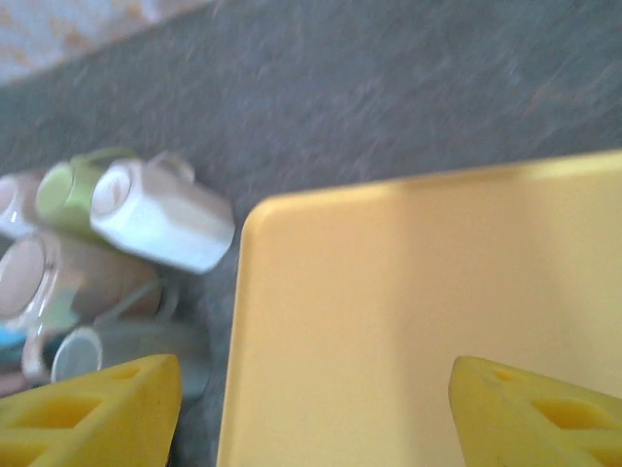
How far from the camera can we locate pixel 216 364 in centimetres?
34.3

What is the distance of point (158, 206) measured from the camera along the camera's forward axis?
302mm

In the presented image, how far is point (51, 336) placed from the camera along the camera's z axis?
313mm

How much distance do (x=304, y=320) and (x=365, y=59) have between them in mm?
260

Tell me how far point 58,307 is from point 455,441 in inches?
12.38

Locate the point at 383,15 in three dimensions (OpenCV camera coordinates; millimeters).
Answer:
(70, -221, 387)

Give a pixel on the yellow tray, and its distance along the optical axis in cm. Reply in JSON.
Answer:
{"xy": [418, 311], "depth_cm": 28.2}

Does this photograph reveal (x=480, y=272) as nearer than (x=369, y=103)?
Yes

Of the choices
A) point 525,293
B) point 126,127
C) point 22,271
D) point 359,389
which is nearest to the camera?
point 525,293

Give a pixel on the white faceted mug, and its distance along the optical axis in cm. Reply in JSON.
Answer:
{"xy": [160, 219], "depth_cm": 30.5}

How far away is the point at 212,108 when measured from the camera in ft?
1.482

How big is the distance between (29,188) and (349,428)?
38.8cm

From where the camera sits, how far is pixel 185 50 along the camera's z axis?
1.682 ft

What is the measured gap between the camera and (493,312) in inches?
10.26

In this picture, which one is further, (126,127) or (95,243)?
(126,127)

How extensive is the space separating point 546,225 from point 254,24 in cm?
40.2

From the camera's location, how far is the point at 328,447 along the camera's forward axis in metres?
0.278

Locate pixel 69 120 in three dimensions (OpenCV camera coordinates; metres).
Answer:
(-0.381, -0.171, 0.583)

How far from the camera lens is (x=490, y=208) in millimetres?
283
